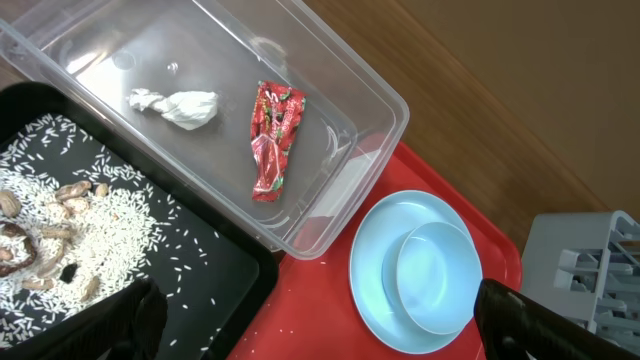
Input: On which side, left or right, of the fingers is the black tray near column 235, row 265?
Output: left
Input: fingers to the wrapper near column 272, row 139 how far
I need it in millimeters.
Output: 269mm
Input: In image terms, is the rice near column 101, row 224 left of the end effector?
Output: yep
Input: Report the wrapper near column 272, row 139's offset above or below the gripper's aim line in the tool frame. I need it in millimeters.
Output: 41mm down
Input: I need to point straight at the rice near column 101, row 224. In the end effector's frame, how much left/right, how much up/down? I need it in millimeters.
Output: 193mm left, 88mm down
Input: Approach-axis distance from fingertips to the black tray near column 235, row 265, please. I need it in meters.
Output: 0.180m
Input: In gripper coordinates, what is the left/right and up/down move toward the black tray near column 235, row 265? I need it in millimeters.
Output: 84mm left, 145mm down
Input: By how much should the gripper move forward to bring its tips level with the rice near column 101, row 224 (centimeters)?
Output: 16.7cm
